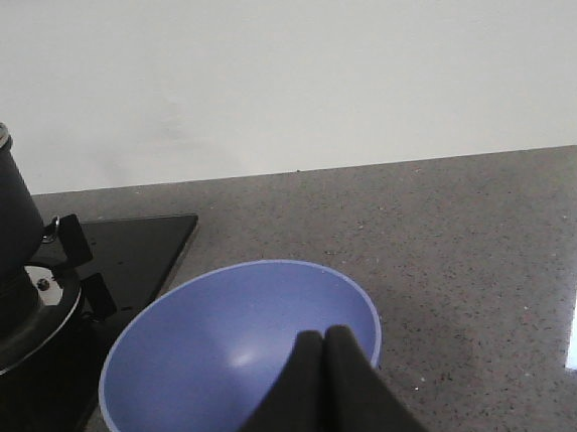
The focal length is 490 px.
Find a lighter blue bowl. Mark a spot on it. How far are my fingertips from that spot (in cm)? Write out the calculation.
Where the fingertips would meet: at (329, 365), depth ≈ 11.7 cm
Lighter blue bowl: at (197, 360), depth ≈ 32.2 cm
Forward = object depth - fingertip depth = 32.2 - 11.7 = 20.5 cm
Right of the fingertips ≈ -8.4 cm
Down from the fingertips ≈ 5.2 cm
Total distance = sqrt(forward^2 + right^2 + down^2) = sqrt(20.5^2 + (-8.4)^2 + 5.2^2) = 22.8 cm
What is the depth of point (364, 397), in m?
0.08
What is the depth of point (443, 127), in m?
0.60
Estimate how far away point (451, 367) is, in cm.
32.8
